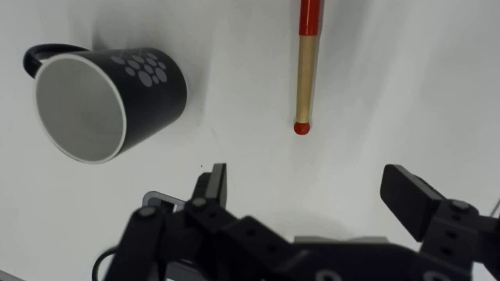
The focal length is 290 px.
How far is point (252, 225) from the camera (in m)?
0.10
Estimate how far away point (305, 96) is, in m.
0.25
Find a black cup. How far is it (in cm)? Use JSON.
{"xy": [136, 101], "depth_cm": 20.9}
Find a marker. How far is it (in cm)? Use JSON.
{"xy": [307, 66], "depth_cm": 24.0}
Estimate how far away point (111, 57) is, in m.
0.21
